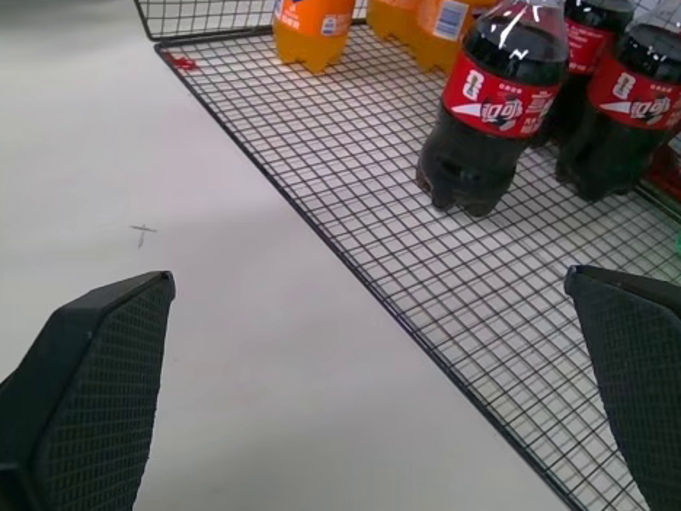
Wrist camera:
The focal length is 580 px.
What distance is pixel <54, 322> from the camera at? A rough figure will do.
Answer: 7 cm.
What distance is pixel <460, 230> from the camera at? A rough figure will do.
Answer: 37 cm.
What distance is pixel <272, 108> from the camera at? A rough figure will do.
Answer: 42 cm.
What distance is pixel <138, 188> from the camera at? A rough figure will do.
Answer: 33 cm.
